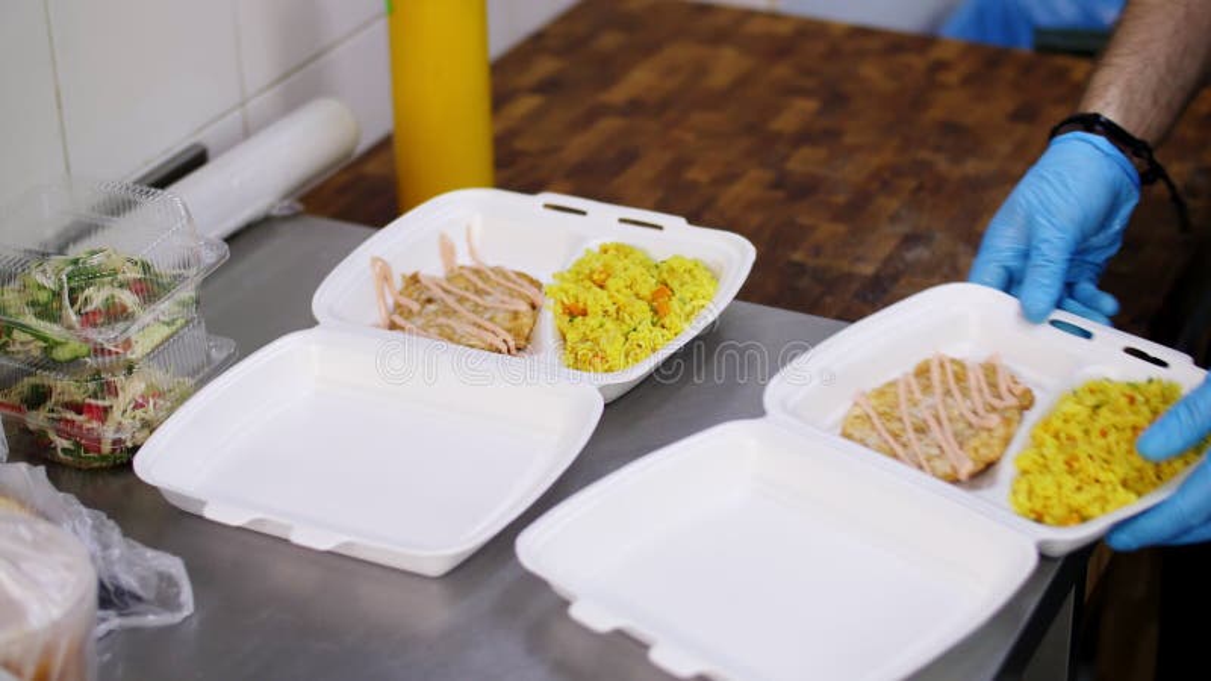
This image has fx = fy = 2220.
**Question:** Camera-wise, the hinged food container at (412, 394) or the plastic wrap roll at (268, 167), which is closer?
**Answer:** hinged food container

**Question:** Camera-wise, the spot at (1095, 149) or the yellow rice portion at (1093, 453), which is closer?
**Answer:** yellow rice portion at (1093, 453)

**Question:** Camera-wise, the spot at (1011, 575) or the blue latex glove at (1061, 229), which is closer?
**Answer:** spot at (1011, 575)

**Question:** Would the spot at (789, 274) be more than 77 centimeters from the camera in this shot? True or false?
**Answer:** true

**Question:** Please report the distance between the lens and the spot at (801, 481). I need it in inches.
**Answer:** 53.9

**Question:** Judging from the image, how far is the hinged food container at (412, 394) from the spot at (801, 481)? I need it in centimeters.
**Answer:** 26.6

